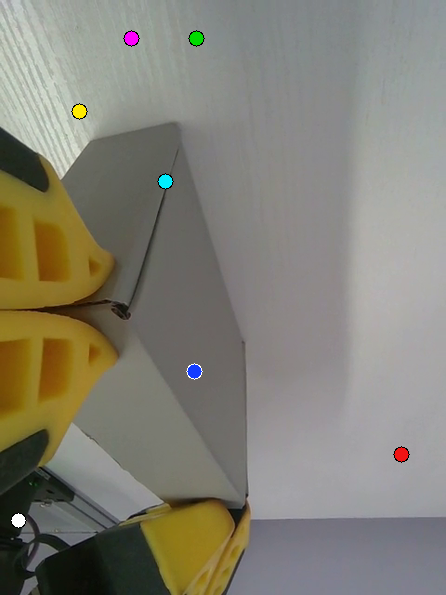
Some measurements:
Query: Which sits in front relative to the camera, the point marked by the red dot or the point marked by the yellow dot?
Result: the point marked by the yellow dot
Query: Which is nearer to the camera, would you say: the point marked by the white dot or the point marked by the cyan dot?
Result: the point marked by the cyan dot
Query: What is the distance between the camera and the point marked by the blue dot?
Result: approx. 12.4 cm
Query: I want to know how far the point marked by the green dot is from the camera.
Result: approx. 12.4 cm
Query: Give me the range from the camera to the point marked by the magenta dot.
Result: approx. 12.5 cm
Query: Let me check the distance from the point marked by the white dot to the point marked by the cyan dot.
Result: approx. 41.6 cm
